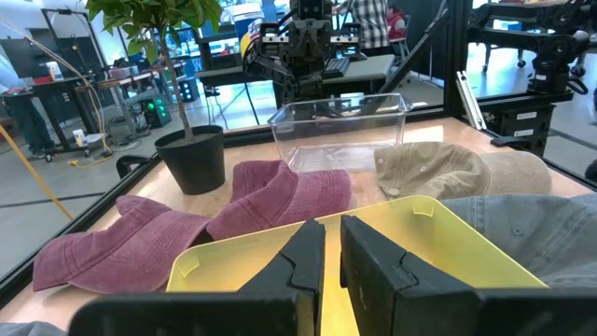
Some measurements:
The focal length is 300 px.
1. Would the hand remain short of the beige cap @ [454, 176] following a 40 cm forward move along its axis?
No.
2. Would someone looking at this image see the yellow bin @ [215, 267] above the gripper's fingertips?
No.
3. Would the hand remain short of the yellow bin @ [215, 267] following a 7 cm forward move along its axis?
Yes.
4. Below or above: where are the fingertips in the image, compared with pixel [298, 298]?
The fingertips appear above pixel [298, 298] in the image.
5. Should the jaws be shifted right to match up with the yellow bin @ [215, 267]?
No.
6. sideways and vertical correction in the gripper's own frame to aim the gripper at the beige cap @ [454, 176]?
It's 17.4 cm right and 7.4 cm down.
